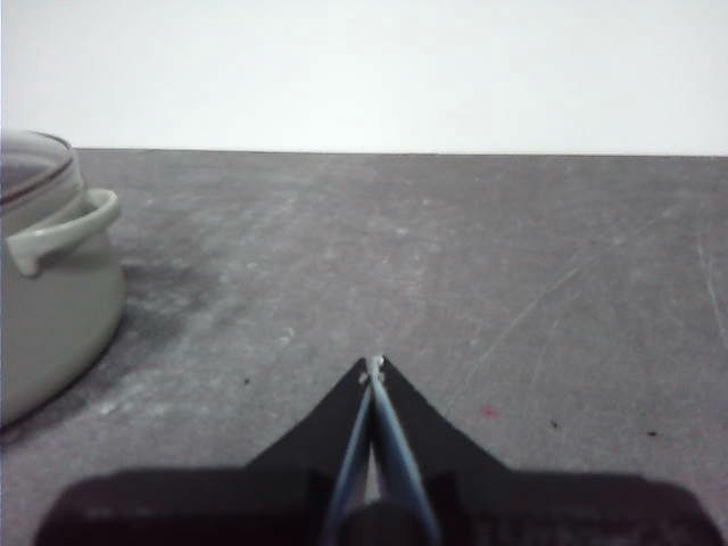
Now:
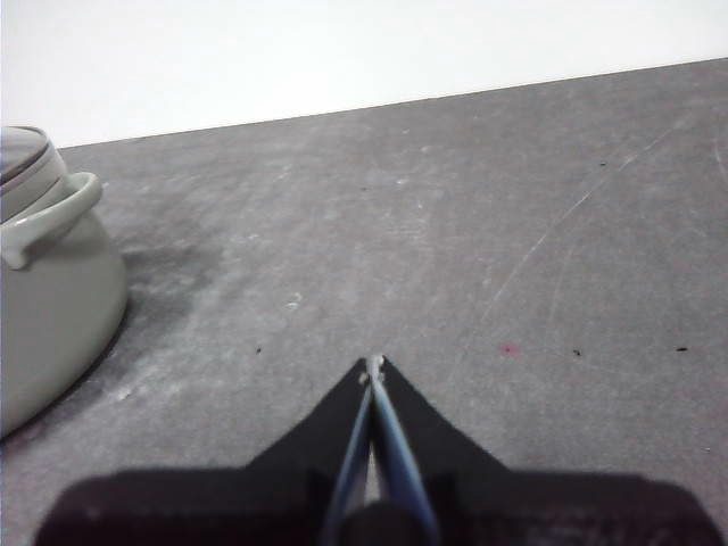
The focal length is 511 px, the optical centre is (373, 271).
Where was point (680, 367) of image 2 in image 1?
[649, 451]
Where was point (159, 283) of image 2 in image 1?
[154, 300]
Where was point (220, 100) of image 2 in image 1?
[233, 125]
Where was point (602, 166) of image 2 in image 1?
[592, 244]
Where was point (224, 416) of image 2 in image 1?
[206, 445]
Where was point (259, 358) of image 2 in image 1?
[247, 390]
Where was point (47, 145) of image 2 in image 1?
[71, 157]
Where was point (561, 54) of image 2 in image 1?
[563, 130]
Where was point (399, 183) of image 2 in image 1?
[399, 232]
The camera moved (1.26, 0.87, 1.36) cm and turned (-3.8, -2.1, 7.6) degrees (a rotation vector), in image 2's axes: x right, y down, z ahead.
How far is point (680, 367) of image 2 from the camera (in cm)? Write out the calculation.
Match in image 1: (649, 451)
Lens distortion: small
With the camera's turn undone = (649, 451) rotated by (3.8, 2.1, -7.6) degrees = (688, 378)
Shift in y = 378 - 367 = 11 px
Pixels from centre = 378 - 271 = 107 px
Depth = (focal length * move down - pixels from centre * move ahead) / shift = (511 * 0.87 - 107 * 1.36) / 11 = (444.57 - 145.52) / 11 = 299.05 / 11 = 27.2 cm
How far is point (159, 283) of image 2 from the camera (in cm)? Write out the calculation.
Match in image 1: (154, 300)
Lens distortion: small
With the camera's turn undone = (154, 300) rotated by (3.8, 2.1, -7.6) degrees = (180, 293)
Shift in x = 180 - 159 = 21 px
Pixels from centre = 180 - 373 = -193 px
Depth = (focal length * move right - pixels from centre * move ahead) / shift = (511 * 1.26 - (-193) * 1.36) / 21 = (643.86 - (-262.48)) / 21 = 906.34 / 21 = 43.2 cm
